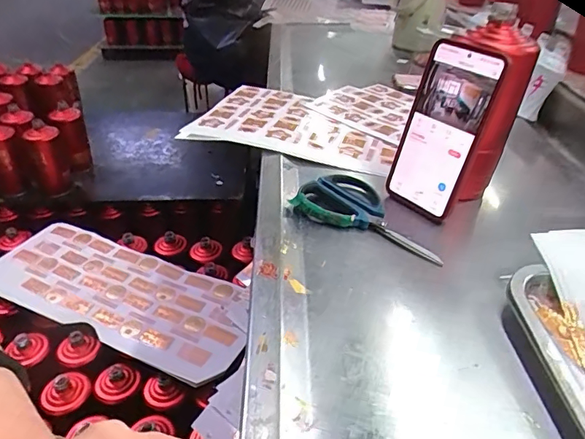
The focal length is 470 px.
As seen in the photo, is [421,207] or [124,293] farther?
[124,293]

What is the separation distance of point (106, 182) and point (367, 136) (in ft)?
2.941

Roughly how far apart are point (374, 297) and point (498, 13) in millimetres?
325

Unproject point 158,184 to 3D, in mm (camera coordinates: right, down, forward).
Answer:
(-368, -97, 1293)

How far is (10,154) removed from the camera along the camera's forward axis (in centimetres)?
118.1

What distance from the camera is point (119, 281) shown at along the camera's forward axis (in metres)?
0.969

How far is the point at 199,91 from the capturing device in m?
1.858

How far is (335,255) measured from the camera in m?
0.432

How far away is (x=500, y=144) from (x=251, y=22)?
111.8 cm

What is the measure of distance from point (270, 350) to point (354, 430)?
0.078 meters

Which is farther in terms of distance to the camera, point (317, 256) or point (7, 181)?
point (7, 181)

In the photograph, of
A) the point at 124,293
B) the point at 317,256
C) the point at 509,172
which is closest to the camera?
the point at 317,256

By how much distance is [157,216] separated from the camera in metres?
1.238

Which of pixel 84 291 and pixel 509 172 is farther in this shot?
pixel 84 291

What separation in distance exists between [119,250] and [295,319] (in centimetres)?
79.6

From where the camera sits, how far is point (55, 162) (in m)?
1.173

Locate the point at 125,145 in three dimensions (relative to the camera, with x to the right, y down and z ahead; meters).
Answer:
(-0.524, -0.232, 1.472)

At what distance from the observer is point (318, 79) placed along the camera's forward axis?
4.870ft

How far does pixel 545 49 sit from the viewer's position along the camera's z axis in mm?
873

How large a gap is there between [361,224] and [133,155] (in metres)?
1.134

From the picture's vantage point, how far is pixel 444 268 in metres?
0.431

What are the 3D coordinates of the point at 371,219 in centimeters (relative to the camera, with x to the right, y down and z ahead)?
(8.0, 0.0, 47.7)

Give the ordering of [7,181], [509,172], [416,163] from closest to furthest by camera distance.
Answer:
[416,163] → [509,172] → [7,181]
